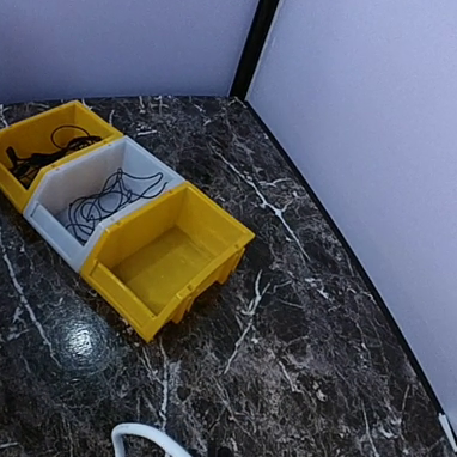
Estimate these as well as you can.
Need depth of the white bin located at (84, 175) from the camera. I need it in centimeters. 53.8 cm.
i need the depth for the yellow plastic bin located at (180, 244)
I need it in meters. 0.567 m.
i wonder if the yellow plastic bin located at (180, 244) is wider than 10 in No.
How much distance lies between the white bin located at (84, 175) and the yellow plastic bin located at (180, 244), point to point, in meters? 0.163 m.
